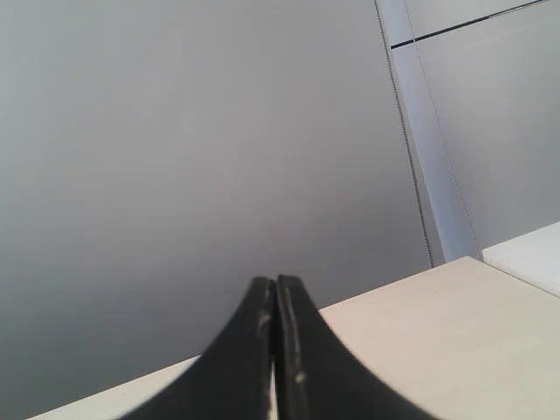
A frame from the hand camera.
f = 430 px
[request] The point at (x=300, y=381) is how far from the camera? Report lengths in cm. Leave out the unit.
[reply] 6.9
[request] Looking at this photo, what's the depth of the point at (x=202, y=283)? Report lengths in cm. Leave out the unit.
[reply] 90.2
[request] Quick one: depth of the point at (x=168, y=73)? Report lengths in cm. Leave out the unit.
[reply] 81.6
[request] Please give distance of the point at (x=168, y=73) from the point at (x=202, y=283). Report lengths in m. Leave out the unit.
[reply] 0.424
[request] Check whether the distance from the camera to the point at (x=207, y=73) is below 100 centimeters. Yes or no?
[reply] Yes.
